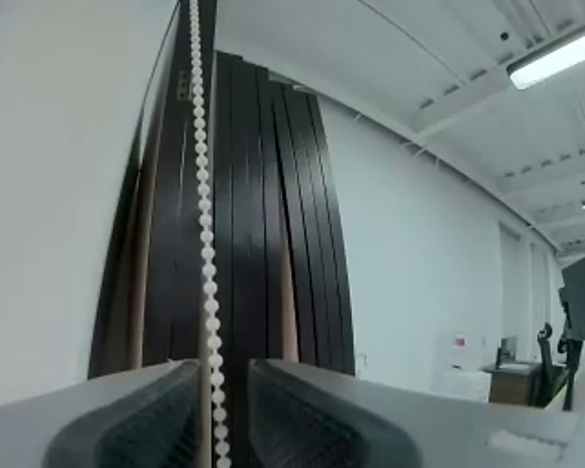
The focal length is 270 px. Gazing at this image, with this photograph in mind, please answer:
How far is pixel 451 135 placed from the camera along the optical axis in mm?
2404

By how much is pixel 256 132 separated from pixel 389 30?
157.7cm

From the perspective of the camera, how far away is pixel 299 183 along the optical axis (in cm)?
51.9

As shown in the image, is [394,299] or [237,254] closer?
[237,254]

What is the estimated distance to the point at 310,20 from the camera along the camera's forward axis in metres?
1.42

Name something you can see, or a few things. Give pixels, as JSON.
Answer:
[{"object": "bead chain", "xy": [206, 221]}]

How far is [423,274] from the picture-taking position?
212.9 cm

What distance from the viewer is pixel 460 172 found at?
272.1 cm

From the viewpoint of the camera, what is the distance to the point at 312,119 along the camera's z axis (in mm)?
582

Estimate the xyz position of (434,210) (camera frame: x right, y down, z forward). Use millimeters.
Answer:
(1250, -200, 2402)

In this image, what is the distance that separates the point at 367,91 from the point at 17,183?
7.251 feet

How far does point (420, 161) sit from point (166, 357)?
8.744ft

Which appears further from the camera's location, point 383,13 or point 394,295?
point 394,295

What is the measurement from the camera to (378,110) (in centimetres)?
202.6

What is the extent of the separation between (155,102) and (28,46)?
16.8cm

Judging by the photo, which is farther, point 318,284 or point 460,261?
point 460,261

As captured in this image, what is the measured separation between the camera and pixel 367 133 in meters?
2.10

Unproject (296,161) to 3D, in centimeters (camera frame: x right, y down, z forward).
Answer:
(1.0, -14.0, 52.6)
